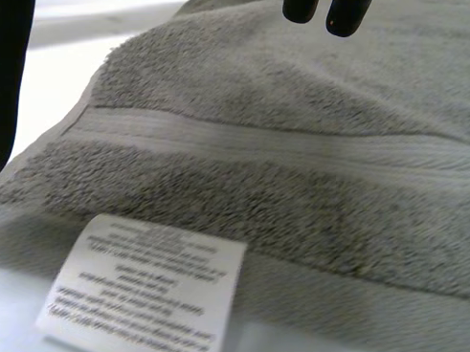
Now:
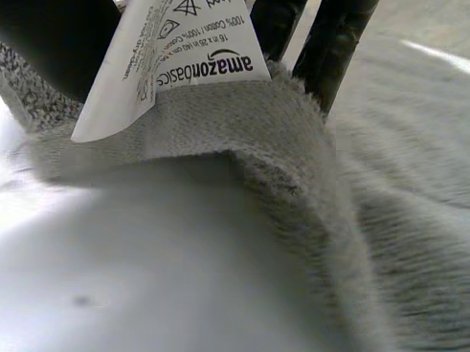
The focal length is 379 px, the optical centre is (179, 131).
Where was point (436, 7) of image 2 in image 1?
out of view
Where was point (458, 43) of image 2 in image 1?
out of view
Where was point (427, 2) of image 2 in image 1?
out of view
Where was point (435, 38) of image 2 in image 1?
out of view
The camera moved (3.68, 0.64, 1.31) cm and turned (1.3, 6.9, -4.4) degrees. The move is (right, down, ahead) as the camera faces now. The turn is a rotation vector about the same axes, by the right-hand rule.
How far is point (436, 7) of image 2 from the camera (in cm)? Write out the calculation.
Same point in image 1: out of view, so can't triangulate
Estimated depth ≈ 59.4 cm
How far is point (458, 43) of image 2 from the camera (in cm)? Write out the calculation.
Same point in image 1: out of view, so can't triangulate
Estimated depth ≈ 58.2 cm
